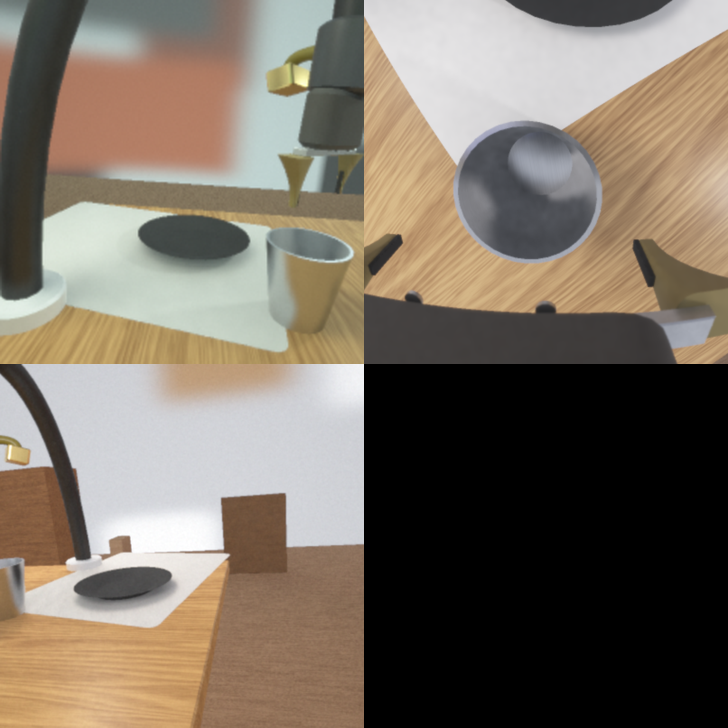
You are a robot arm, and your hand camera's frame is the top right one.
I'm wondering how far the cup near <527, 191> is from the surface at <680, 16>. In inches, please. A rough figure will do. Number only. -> 8
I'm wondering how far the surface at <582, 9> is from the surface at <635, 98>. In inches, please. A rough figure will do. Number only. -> 3
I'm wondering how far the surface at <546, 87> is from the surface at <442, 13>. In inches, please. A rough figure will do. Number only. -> 4
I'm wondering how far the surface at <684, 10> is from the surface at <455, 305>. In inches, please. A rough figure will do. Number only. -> 15
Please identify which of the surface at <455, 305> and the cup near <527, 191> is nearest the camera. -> cup near <527, 191>
